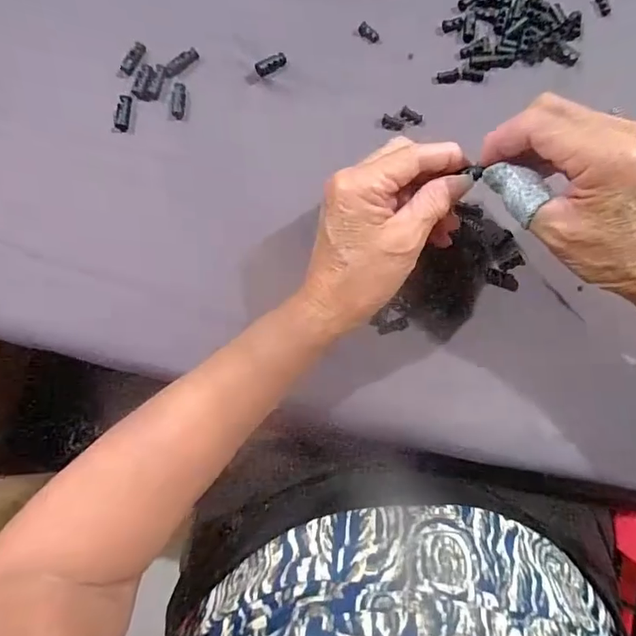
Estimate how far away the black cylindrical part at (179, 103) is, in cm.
35.0
